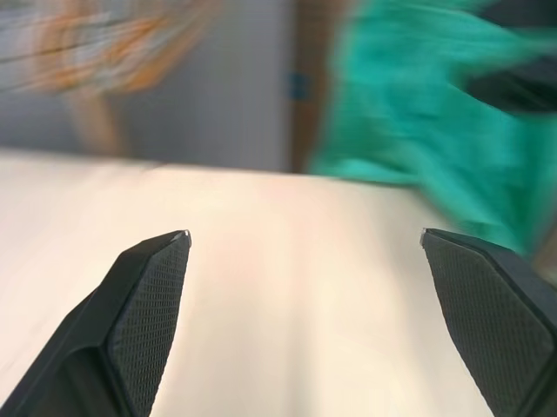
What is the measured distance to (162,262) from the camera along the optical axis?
80 mm

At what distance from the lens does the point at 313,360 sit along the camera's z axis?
0.797 feet

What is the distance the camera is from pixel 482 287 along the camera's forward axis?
73 mm

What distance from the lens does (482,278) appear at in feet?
0.241

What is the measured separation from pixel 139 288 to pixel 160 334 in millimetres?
15

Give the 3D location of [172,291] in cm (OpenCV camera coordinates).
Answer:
(-2.7, 2.1, 8.6)

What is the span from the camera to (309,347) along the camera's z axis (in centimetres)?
25.1

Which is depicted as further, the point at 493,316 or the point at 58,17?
the point at 58,17

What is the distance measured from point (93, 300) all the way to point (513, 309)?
0.260ft

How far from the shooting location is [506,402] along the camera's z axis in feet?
0.218

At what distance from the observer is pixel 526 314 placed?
6.1cm

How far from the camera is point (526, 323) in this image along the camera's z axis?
0.061 meters

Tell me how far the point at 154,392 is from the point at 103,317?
2.4 cm

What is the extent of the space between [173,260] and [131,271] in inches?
0.71

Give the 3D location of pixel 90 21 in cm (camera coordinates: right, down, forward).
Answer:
(-17.9, -18.0, 32.2)

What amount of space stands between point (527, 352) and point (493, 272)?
1.6 cm

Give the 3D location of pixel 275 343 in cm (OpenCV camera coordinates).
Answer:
(-0.2, 10.0, 25.4)

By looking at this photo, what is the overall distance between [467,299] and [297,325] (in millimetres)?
201

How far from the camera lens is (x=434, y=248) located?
0.313ft

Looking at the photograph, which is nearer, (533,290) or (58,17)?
(533,290)
